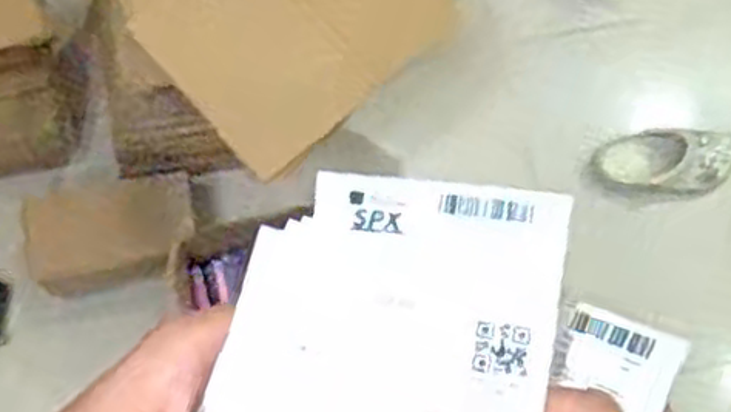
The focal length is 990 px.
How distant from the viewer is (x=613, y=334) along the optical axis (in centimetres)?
32.3

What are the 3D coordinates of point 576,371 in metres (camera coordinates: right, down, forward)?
(0.068, 0.054, 0.326)

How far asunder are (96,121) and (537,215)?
136.6 cm

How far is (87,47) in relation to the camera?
1565mm

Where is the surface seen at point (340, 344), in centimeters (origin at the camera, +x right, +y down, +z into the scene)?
(-0.8, 4.3, 30.5)

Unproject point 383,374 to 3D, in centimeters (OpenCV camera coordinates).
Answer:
(0.5, 5.3, 30.9)

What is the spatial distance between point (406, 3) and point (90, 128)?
538 millimetres

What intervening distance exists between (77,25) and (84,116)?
0.145 meters

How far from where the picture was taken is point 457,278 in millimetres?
306

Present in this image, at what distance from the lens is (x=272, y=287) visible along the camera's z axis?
0.983ft

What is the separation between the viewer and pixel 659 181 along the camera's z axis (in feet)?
5.348

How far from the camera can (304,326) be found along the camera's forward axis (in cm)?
30.1

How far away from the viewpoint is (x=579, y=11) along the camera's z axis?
179.1 centimetres

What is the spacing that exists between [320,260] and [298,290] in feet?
0.038

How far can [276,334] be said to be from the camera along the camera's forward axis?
0.300 m

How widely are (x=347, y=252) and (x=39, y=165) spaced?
1.309 metres

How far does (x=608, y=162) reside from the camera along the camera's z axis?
5.332 ft
